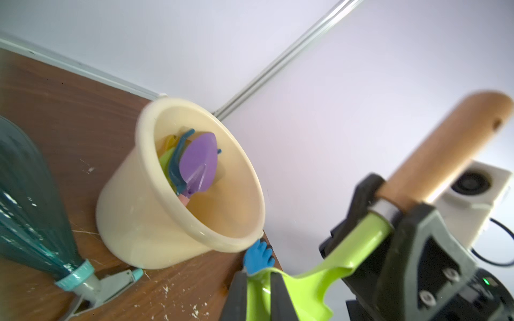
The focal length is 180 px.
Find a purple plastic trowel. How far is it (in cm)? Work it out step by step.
Pixel: (199, 159)
Endpoints: (197, 191), (199, 136)
Size in pixels = sqrt((199 - 197)**2 + (191 - 136)**2) = 55 px
Physical size ~ 8.5 cm
Distance from the camera = focal length * physical size / size in pixels = 180 * 8.5 / 55 = 27.8 cm
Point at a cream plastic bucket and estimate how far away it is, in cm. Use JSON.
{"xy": [154, 233], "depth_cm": 20.4}
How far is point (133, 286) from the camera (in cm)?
26.1
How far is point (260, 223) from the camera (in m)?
0.272
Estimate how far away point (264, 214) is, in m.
0.294
